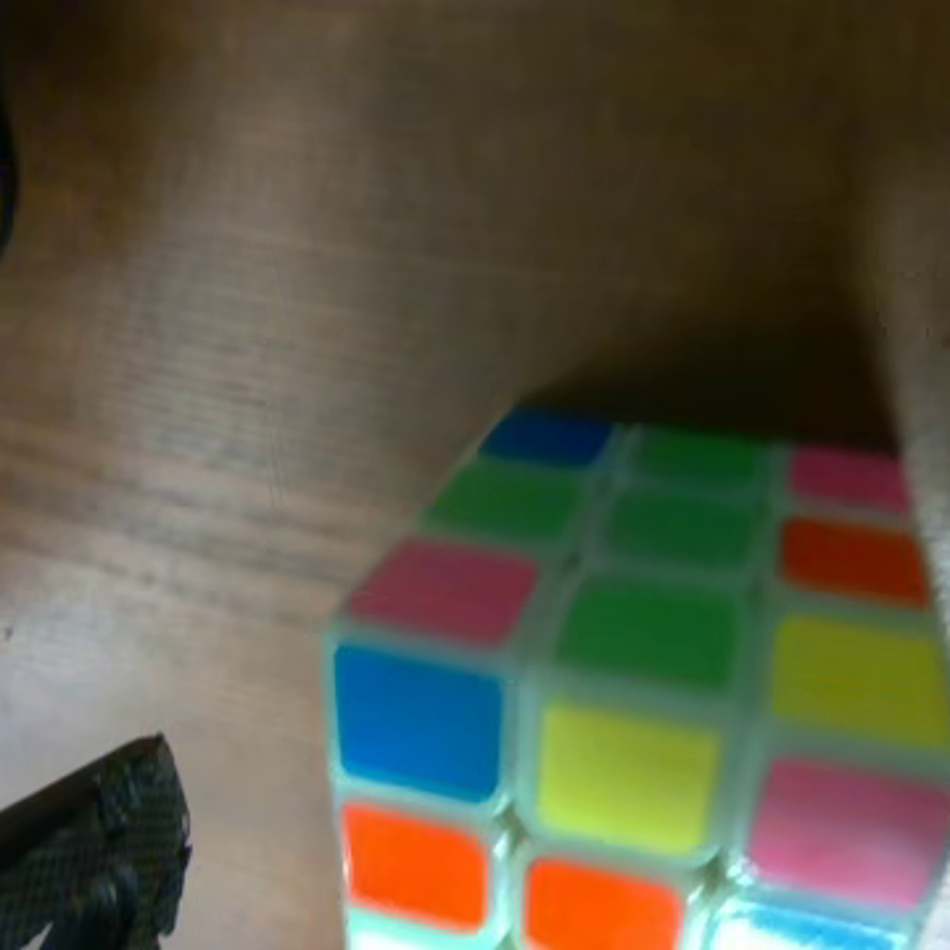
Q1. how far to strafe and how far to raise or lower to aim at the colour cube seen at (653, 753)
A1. Right: 0.005 m / up: 0.021 m.

